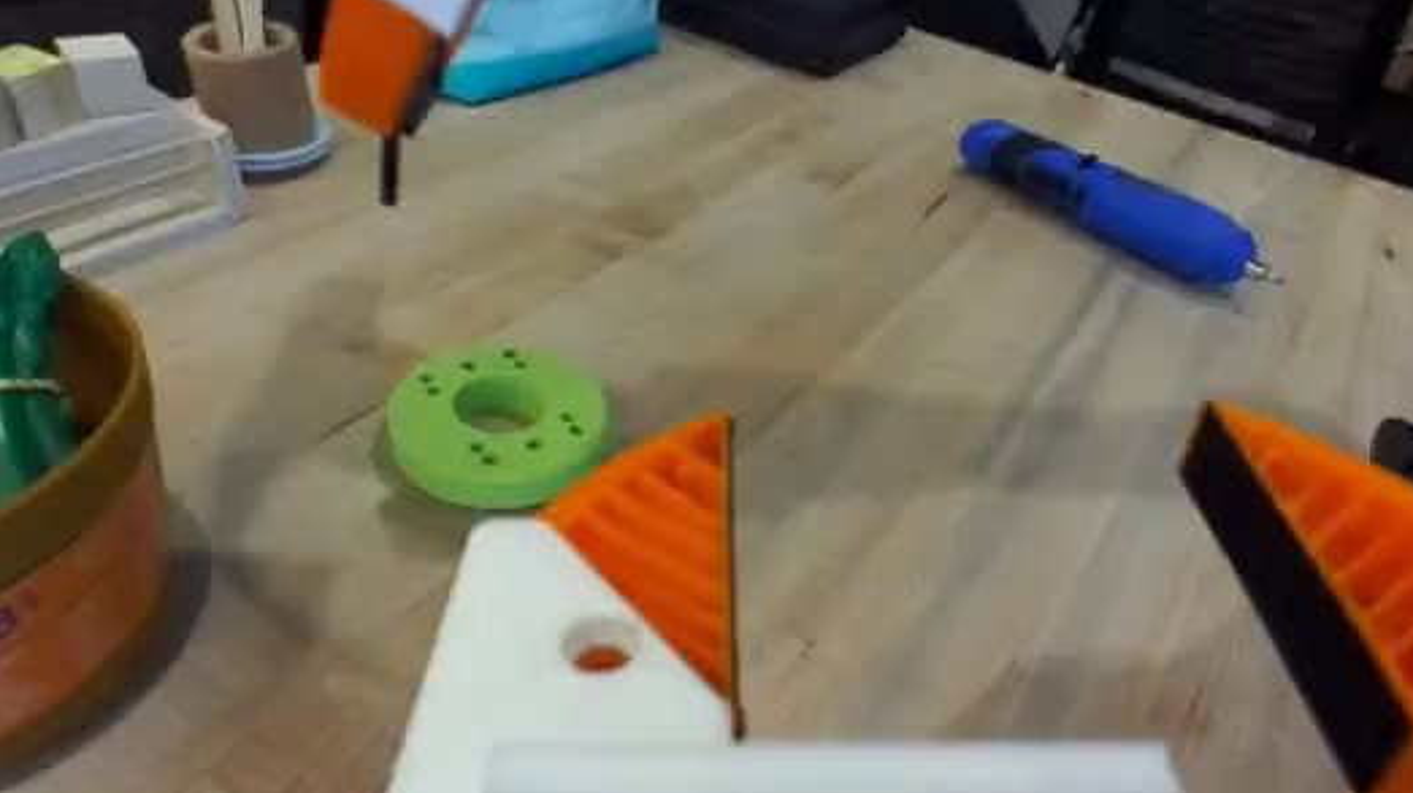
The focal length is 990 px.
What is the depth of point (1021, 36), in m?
1.920
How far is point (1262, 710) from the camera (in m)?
0.359
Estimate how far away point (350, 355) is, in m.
0.446
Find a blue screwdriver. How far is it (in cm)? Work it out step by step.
Pixel: (1111, 196)
Edge pixels: (968, 130), (1264, 278)
Size in pixels = √((1264 − 968)² + (278 − 130)²) = 331 px
True size ≈ 21.2 cm
Distance from the camera = focal length × true size ÷ size in pixels = 990 × 21.2 ÷ 331 = 63.4 cm
